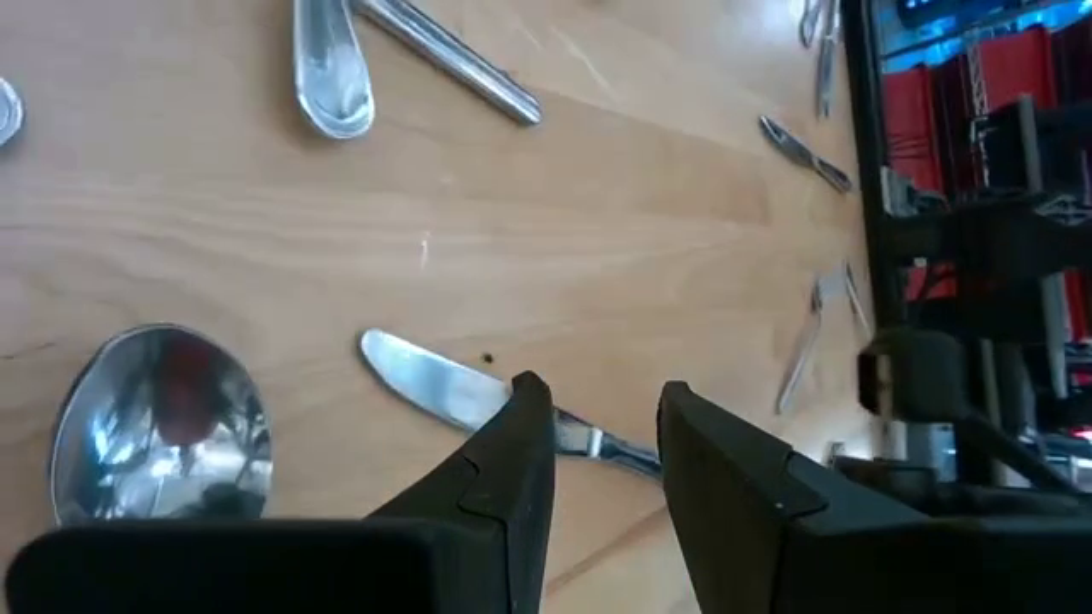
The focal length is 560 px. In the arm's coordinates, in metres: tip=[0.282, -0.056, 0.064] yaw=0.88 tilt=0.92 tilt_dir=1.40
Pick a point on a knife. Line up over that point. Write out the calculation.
Knife: at (447, 384)
Where the gripper would land: (377, 387)
Gap right in the image: about 0.025 m
Gap up in the image: about 0.000 m
Image right, in the arm's axes = (cos(yaw), sin(yaw)) = (cos(0.88), sin(0.88)) = (0.637, 0.771)
Image up, in the arm's axes = (-sin(yaw), cos(yaw)) = (-0.771, 0.637)
Move = gap right * image right + gap up * image up = 0.025 * (0.637, 0.771) + 0.000 * (-0.771, 0.637) = (0.016, 0.019) m
Goal = tip + move = (0.282, -0.056) + (0.016, 0.019) = (0.298, -0.037) m
Distance to move = sqrt(0.016^2 + 0.019^2) = 0.025 m
Lined up to begin with (within 0.02 m)? 0.025 >= 0.02, so no
